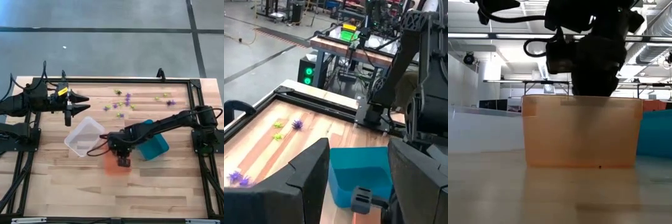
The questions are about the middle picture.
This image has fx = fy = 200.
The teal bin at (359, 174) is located 44.5 cm from the end effector's fingertips.
